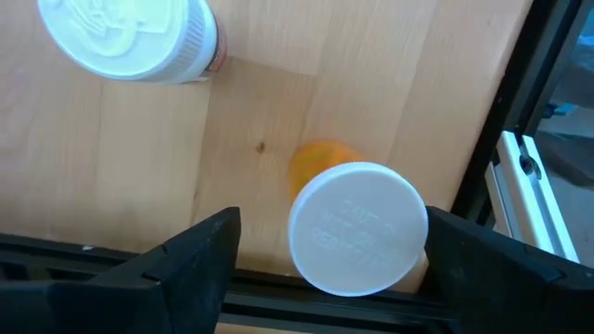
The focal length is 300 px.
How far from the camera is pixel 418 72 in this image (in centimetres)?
15.0

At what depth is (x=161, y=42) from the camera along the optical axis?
0.228ft

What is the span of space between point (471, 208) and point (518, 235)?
0.032 metres

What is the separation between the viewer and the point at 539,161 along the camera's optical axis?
0.510 ft

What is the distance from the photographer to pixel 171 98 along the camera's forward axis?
0.139 m

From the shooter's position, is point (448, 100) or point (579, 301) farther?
point (448, 100)

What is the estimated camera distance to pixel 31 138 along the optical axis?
0.137 metres

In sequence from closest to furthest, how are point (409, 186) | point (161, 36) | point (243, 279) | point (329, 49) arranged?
point (161, 36), point (409, 186), point (329, 49), point (243, 279)

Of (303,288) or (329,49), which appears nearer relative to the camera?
(329,49)

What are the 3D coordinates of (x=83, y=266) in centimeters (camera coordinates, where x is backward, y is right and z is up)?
(-14.3, -10.4, -4.7)

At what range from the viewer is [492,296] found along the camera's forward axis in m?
0.067

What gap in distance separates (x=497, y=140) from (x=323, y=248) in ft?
0.426

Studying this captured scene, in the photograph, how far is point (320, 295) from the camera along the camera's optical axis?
0.555ft

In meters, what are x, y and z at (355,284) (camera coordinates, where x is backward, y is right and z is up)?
(-0.096, 0.018, -0.037)

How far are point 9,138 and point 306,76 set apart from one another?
0.139 meters

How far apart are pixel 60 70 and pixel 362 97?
0.451ft

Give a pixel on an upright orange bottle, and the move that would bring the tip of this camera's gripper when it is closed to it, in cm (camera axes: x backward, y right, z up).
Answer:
(357, 238), offset (1.7, 0.8, -0.2)

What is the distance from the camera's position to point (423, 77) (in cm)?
15.1
